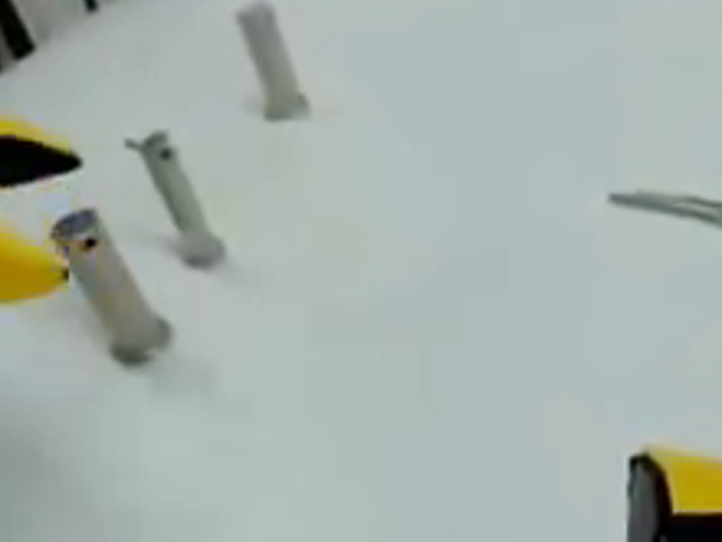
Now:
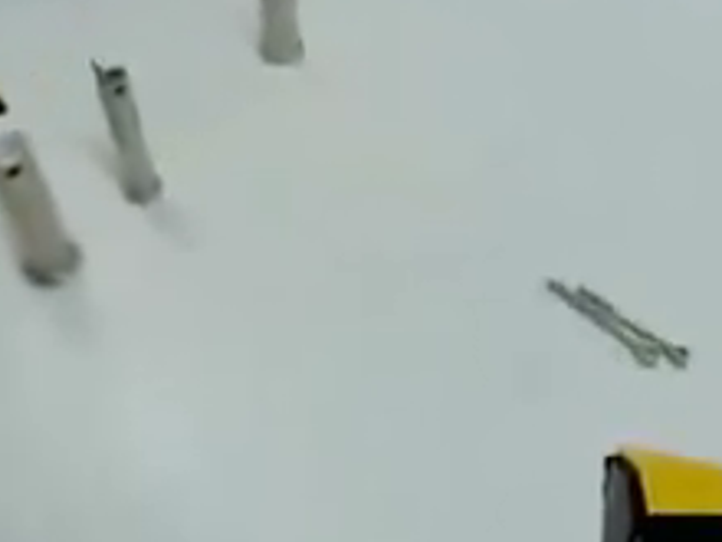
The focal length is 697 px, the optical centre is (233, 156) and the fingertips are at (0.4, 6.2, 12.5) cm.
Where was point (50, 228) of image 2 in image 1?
[136, 305]
